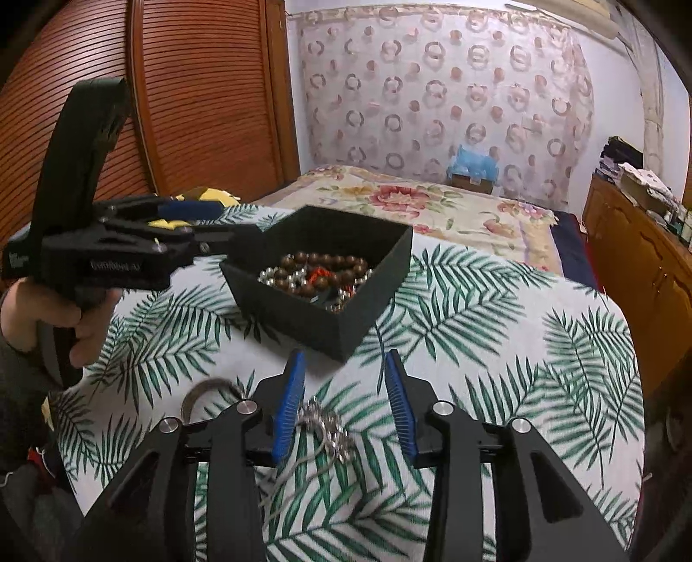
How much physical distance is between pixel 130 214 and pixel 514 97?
214.1cm

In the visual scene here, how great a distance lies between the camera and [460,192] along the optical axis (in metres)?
1.16

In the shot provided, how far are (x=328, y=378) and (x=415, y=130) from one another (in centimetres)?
205.8

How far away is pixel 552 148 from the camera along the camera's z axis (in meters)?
1.25

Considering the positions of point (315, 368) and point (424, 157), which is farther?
point (424, 157)

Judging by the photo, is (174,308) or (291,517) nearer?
(291,517)

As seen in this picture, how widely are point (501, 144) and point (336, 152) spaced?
1352mm

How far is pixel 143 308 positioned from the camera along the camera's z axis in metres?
0.27

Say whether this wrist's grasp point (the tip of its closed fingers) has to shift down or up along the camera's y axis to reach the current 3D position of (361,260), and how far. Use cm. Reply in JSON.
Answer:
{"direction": "up", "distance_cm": 6.8}

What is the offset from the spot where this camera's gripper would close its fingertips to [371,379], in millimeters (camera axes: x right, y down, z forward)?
(18, 27, 57)

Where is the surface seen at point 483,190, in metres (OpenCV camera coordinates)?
(0.951, -0.690, 1.551)

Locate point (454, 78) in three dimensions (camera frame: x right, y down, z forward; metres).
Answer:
(0.777, -1.514, 1.309)

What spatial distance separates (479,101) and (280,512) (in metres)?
2.17

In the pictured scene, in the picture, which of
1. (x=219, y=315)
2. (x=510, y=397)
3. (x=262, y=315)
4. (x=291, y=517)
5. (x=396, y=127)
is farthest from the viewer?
(x=396, y=127)

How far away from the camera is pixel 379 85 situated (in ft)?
5.11

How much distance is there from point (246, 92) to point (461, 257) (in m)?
1.23

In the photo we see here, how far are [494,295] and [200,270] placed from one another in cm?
34.8

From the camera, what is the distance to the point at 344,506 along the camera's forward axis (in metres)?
0.12

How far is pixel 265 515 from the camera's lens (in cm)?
11.3

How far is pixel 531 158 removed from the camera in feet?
4.57

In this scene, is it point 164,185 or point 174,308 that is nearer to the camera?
point 174,308

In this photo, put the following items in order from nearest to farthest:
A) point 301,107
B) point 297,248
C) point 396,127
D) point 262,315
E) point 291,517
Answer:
point 291,517 → point 262,315 → point 297,248 → point 396,127 → point 301,107

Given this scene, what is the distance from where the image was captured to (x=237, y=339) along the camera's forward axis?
0.22 m

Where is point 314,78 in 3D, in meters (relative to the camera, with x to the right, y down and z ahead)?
(-0.247, -1.765, 1.673)

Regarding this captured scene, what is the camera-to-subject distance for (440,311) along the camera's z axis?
0.23 m

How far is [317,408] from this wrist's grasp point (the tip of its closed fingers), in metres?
0.05

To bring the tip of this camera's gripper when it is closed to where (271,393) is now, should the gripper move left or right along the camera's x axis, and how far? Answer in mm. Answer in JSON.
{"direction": "left", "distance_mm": 27}
